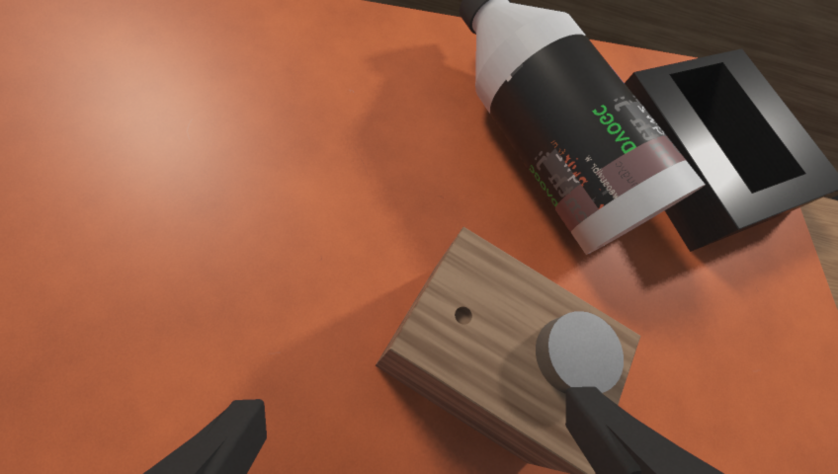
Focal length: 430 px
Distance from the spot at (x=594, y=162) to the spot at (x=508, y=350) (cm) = 10.7
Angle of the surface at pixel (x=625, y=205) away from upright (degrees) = 41
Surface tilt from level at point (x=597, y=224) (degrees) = 76
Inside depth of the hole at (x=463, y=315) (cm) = 0.4
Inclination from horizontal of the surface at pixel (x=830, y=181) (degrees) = 0
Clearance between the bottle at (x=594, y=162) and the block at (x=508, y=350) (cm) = 4.5
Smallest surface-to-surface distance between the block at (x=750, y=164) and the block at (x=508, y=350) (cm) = 11.2
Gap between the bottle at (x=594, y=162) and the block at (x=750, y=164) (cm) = 2.0
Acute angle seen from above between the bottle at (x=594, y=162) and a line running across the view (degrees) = 61
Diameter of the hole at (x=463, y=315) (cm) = 0.7
